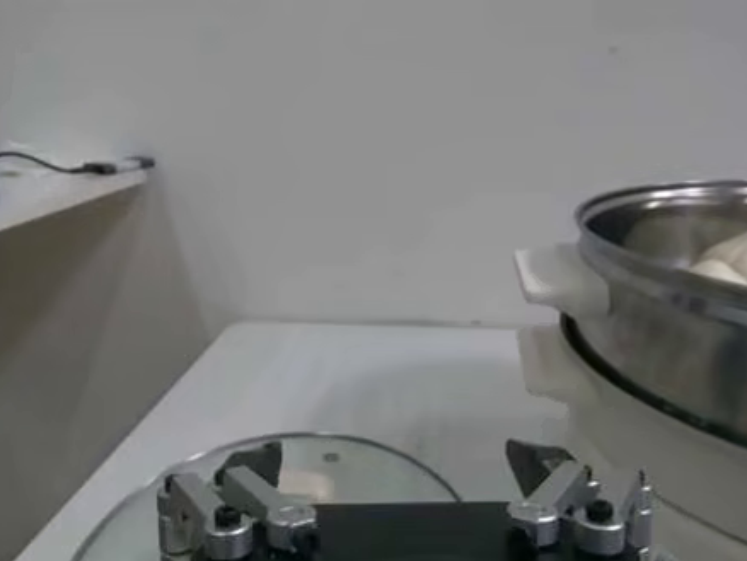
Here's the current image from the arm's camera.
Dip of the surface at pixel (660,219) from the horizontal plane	66 deg
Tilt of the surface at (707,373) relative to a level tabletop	89 deg
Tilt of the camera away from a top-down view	70 deg
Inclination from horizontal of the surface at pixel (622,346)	89 deg
